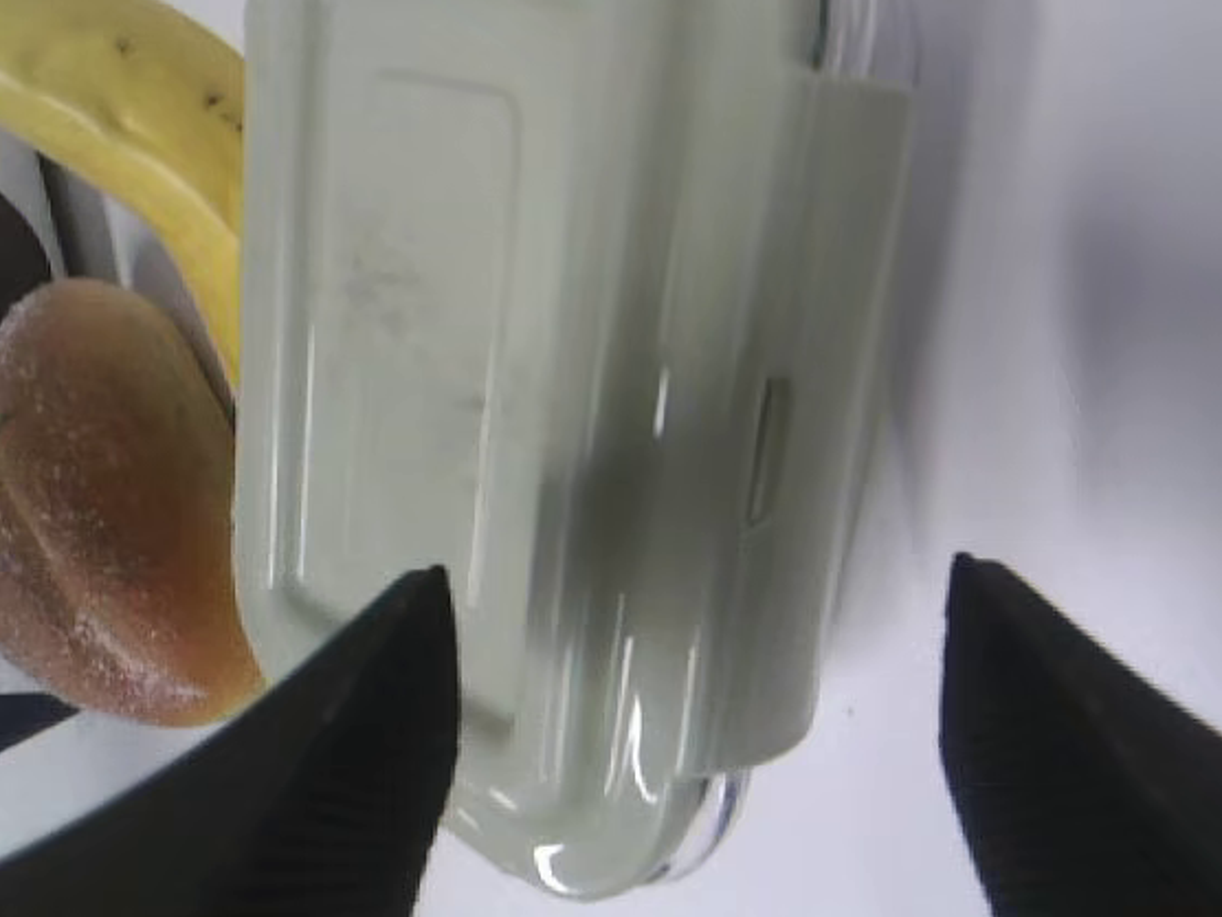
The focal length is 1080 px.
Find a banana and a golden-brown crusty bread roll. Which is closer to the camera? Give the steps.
Banana: at (117, 86), depth ≈ 20.0 cm
Golden-brown crusty bread roll: at (117, 608), depth ≈ 24.1 cm
Depths: 20.0 < 24.1
Closer: banana
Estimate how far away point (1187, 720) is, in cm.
8.6
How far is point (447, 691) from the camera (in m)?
0.114
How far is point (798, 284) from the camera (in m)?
0.121
